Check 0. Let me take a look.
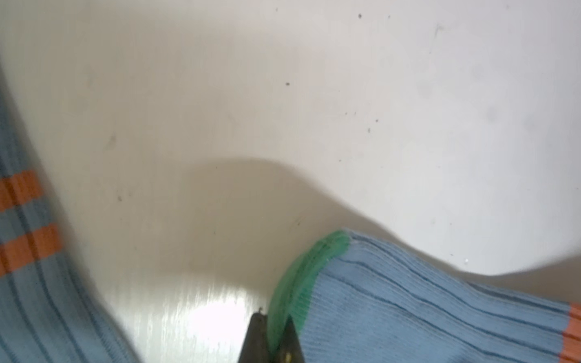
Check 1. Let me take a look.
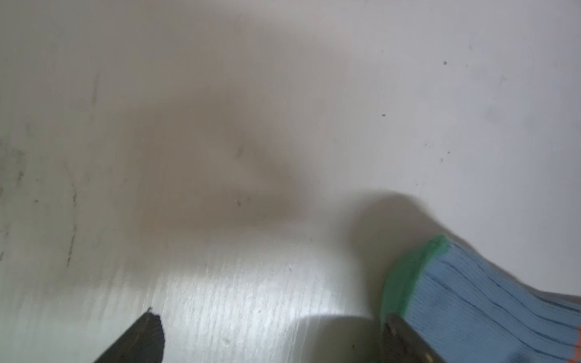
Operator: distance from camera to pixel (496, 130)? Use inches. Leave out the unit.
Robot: 6.3
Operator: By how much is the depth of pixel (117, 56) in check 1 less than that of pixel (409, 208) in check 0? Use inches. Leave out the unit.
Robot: 1.6
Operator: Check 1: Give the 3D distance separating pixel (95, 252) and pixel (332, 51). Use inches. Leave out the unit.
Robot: 5.1
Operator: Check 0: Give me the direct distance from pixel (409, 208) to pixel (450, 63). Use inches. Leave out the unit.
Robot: 2.7
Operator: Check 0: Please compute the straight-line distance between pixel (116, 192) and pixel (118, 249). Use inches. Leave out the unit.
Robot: 0.9
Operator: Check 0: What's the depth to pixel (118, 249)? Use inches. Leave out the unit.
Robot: 4.2
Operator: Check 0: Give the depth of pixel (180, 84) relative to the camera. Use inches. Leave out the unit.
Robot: 4.1
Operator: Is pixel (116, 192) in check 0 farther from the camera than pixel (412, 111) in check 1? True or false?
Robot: False.
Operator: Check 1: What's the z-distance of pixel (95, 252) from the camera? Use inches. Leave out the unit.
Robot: 4.1
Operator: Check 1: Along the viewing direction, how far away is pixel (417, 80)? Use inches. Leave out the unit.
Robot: 5.5
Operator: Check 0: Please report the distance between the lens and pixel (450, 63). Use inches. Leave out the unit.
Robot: 5.3
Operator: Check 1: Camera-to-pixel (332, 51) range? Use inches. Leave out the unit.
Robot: 4.9
